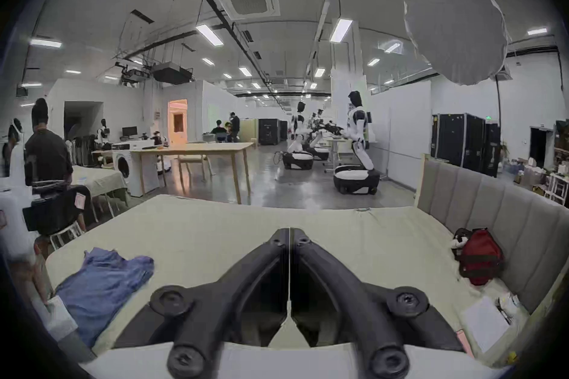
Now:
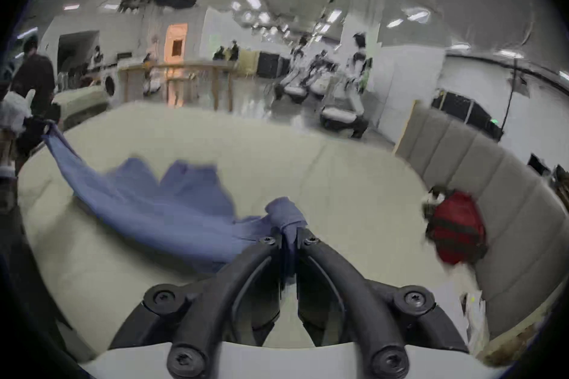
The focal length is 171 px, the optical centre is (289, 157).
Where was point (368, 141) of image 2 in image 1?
[383, 194]
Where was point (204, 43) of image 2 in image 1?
[204, 117]
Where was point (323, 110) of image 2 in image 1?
[336, 173]
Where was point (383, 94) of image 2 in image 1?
[385, 142]
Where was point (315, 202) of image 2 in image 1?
[376, 280]
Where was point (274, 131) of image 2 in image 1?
[315, 220]
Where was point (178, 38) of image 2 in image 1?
[179, 112]
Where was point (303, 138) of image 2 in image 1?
[341, 220]
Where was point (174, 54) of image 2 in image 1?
[177, 129]
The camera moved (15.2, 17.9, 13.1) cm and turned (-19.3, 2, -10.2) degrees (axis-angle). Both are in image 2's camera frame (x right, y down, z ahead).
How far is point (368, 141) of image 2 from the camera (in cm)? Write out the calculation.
Same point in image 1: (383, 194)
Lens distortion: too large to triangulate
Depth by eye ≈ 244.4 cm
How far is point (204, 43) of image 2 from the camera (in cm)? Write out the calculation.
Same point in image 1: (204, 117)
Lens distortion: too large to triangulate
Depth by eye ≈ 526.5 cm
